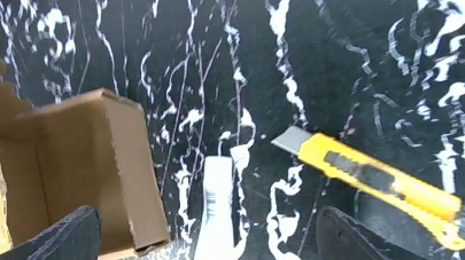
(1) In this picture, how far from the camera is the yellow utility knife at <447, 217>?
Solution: 30.1 cm
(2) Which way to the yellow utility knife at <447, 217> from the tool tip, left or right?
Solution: right
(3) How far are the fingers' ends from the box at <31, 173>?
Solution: 24.6 cm
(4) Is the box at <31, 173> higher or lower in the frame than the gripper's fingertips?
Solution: higher
